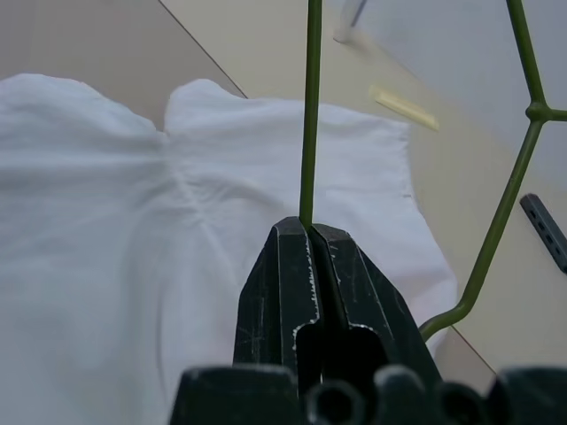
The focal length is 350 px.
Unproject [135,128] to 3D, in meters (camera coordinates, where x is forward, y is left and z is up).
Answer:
(0.298, 0.123, 0.071)

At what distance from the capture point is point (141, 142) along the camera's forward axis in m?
0.29

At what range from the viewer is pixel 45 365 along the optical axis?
17.7 centimetres

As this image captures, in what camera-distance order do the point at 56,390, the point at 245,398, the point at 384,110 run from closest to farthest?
1. the point at 245,398
2. the point at 56,390
3. the point at 384,110

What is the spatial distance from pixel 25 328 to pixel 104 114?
0.610ft

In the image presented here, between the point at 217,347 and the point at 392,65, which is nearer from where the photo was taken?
the point at 217,347

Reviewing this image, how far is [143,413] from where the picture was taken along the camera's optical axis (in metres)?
0.17

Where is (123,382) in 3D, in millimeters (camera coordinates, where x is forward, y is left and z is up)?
(182, 82, -90)

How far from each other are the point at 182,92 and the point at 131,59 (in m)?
0.10

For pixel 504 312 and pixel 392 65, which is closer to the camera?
pixel 504 312

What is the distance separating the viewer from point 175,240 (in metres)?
0.25

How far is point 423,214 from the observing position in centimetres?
38.6

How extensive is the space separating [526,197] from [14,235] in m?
0.55

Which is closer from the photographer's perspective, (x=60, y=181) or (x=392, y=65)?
(x=60, y=181)

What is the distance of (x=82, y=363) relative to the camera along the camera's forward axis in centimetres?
18.2

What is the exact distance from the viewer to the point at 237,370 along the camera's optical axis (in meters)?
0.05

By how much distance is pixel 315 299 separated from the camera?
63 millimetres

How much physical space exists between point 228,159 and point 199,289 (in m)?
0.13

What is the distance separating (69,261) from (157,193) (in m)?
0.08

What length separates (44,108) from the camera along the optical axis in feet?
0.92

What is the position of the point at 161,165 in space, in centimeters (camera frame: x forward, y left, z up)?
(28.2, 9.5, 3.8)

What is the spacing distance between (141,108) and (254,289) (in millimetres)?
326

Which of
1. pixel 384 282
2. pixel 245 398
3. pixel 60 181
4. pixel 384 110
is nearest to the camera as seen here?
pixel 245 398
